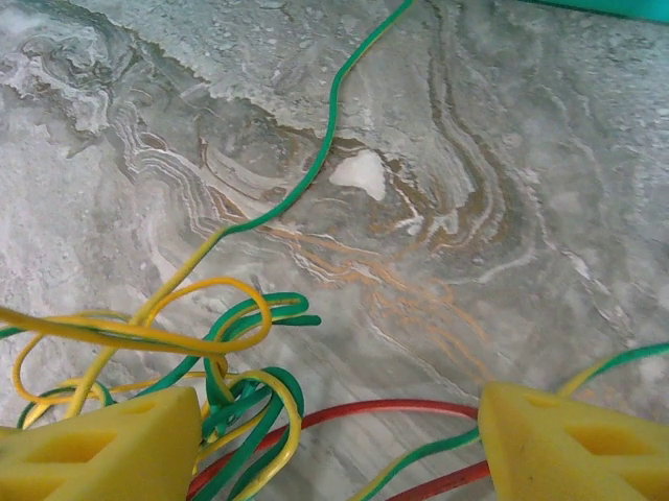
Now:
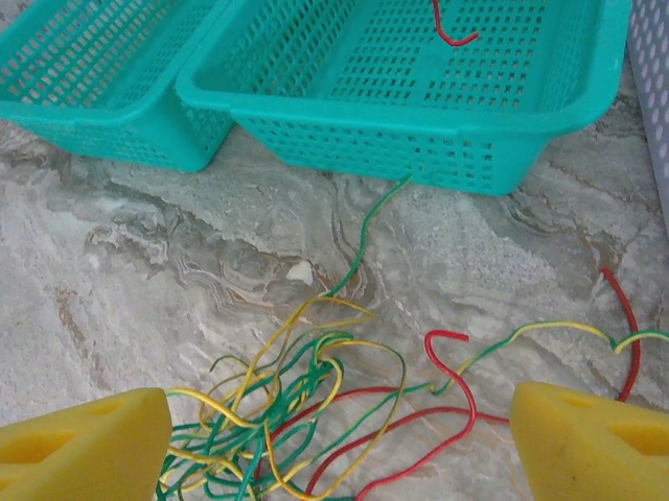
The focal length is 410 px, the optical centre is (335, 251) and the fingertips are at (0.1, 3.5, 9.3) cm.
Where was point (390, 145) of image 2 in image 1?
out of view
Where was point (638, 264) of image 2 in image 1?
out of view
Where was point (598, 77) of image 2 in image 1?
out of view
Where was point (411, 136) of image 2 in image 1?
out of view
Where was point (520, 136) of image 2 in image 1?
out of view
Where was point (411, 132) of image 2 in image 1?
out of view
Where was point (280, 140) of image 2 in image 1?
out of view
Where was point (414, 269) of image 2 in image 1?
[614, 193]
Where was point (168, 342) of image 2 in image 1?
[93, 281]
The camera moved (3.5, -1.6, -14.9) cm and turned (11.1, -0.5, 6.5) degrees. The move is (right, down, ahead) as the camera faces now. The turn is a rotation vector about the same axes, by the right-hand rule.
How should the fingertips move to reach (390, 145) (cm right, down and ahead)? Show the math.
In image 1: out of view, so can't triangulate
Estimated depth ~ 25.6 cm
Right of the camera = (x - centre x) * depth / focal length = (390 - 335) * 25.6 / 410 = 3.4 cm
Down from the camera = (y - centre y) * depth / focal length = (145 - 251) * 25.6 / 410 = -6.6 cm
Offset = (right, down, depth) - fingertips = (3.4, -6.6, 25.6) - (0.1, 3.5, 9.3) = (3.3, -10.1, 16.3) cm
Is that point where the fingertips would close? no
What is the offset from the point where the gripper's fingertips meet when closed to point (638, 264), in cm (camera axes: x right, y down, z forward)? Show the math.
In image 1: out of view, so can't triangulate
Estimated depth ~ 24.3 cm
Right of the camera ~ 18.2 cm
Down from the camera ~ 0.8 cm
Offset = (right, down, depth) - fingertips = (18.2, 0.8, 24.3) - (0.1, 3.5, 9.3) = (18.1, -2.7, 15.0) cm
Is that point where the fingertips would close? no
